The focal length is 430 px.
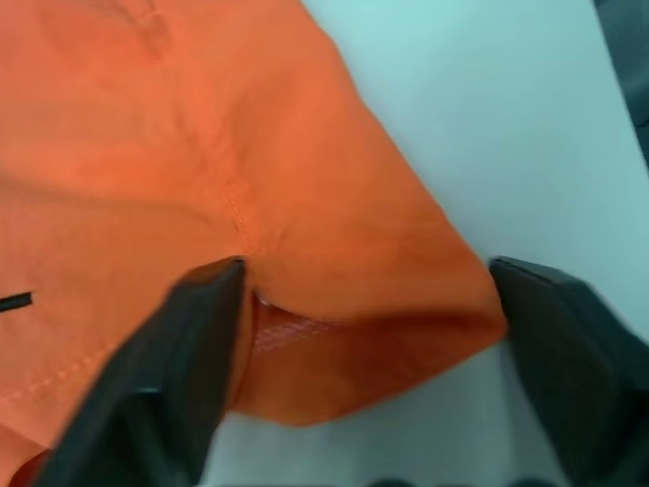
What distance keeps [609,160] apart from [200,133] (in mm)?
104

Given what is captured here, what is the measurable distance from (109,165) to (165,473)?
0.082 m

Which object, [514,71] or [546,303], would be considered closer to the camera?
[546,303]

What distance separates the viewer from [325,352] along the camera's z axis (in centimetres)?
9.2

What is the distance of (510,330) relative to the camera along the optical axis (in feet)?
0.294

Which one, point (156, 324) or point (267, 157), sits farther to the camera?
point (267, 157)

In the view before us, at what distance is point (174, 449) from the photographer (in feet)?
0.214

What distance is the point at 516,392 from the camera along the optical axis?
0.290ft

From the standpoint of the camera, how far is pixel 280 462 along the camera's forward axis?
0.302ft

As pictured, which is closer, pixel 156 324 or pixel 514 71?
pixel 156 324

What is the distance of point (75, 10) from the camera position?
0.461ft

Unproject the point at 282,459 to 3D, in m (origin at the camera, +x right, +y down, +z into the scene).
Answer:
(-0.009, 0.048, 0.092)

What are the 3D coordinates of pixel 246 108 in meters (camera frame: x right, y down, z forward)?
(-0.020, -0.035, 0.111)

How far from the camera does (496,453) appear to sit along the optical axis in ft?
0.281

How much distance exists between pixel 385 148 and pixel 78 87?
0.325ft

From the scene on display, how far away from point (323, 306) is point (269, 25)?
0.272 feet

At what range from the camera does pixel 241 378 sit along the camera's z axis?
95mm

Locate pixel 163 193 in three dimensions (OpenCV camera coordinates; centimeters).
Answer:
(-4.2, -1.3, 11.1)

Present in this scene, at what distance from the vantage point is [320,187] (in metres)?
0.102

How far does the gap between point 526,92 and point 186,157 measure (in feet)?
0.304

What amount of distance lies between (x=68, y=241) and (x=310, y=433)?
0.254 ft
